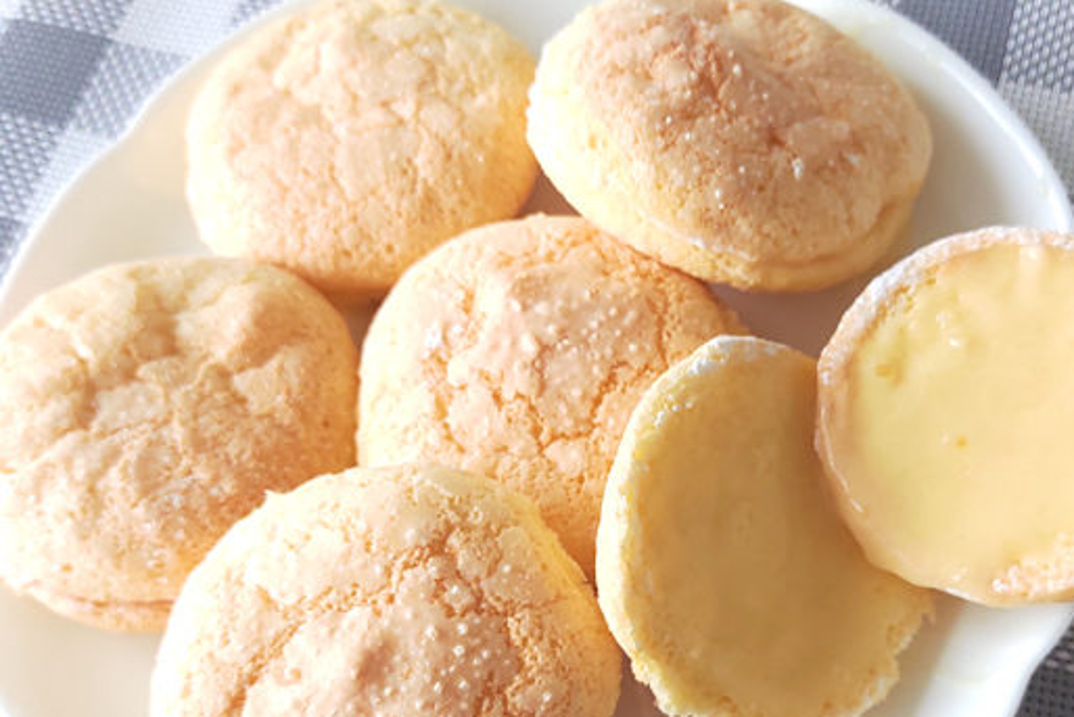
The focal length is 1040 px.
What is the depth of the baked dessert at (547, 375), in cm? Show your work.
Edge pixels: (360, 461), (737, 329)
Actual size ≈ 7.8 cm
Size in pixels = sqrt((737 - 360)^2 + (461 - 329)^2) = 399 px
Distance = focal length * actual size / size in pixels = 1040 * 7.8 / 399 = 20.3 cm
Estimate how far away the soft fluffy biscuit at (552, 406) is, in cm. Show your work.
Edge pixels: (360, 462), (734, 321)
Actual size ≈ 7.8 cm
Size in pixels = sqrt((734 - 360)^2 + (462 - 321)^2) = 400 px
Distance = focal length * actual size / size in pixels = 1040 * 7.8 / 400 = 20.3 cm
